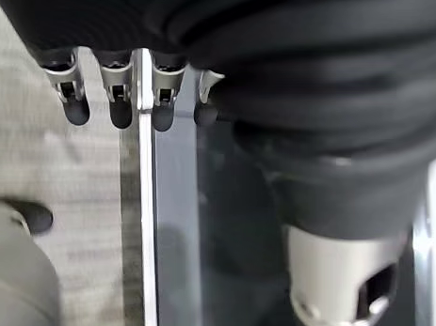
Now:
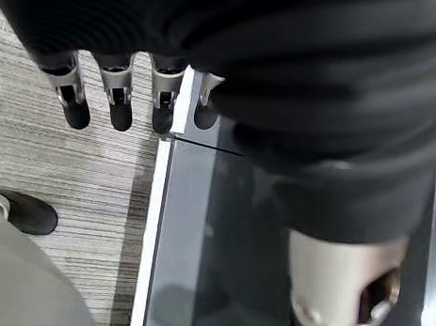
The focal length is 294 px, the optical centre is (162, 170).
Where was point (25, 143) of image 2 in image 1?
[5, 145]
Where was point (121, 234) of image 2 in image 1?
[119, 219]
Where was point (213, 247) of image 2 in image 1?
[209, 214]
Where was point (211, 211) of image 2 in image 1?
[202, 181]
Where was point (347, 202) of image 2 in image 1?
on the gripper
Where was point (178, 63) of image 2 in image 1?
on the gripper
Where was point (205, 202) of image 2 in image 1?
[195, 173]
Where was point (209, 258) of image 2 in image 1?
[207, 226]
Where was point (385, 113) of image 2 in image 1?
on the gripper
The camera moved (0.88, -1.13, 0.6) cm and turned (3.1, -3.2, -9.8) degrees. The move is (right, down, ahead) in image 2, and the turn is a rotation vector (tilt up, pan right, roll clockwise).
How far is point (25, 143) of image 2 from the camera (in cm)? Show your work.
Same point in image 1: (5, 145)
Lens distortion: small
Corrected for the turn = (5, 145) rotated by (-3.1, 3.2, 9.8) degrees = (31, 137)
Parallax in x = 31 - 25 = 6 px, too small to triangulate
Depth ~ 59.4 cm
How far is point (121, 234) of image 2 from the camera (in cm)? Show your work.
Same point in image 1: (119, 219)
Lens distortion: small
Corrected for the turn = (119, 219) rotated by (-3.1, 3.2, 9.8) degrees = (126, 228)
Parallax in y = 228 - 234 = -6 px, too small to triangulate
Depth ~ 66.5 cm
